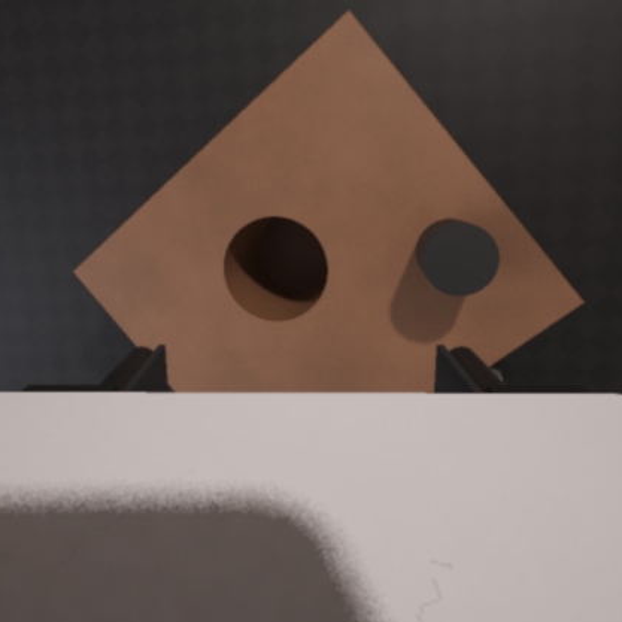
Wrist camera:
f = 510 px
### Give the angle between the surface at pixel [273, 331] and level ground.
~0 deg

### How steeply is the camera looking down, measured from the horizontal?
~75 deg

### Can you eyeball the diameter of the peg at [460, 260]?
~0.023 m

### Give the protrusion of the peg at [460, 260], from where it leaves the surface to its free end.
~0.024 m

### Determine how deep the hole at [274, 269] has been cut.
~0.064 m

